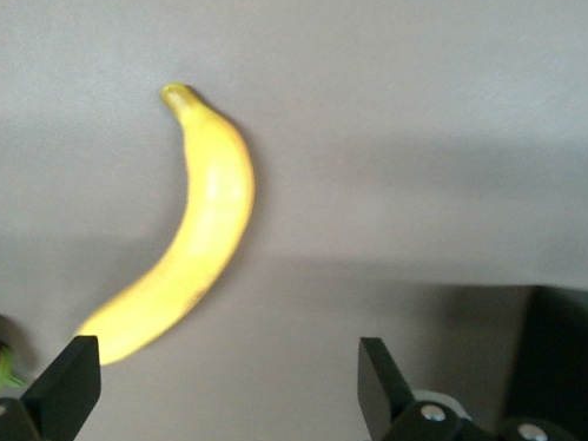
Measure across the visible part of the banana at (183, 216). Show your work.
True size ≈ 15.6 cm
Edge pixels: (137, 351), (219, 113)
Size in pixels = sqrt((219 - 137)^2 + (351 - 113)^2) = 252 px
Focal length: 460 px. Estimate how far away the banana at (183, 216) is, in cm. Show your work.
Depth = focal length * true size / size in pixels = 460 * 15.6 / 252 = 28.5 cm
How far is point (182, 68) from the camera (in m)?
0.289
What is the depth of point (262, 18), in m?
0.280
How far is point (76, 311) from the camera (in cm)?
32.1
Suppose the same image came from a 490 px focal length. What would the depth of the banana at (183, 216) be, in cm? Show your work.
Depth = focal length * true size / size in pixels = 490 * 15.6 / 252 = 30.3 cm
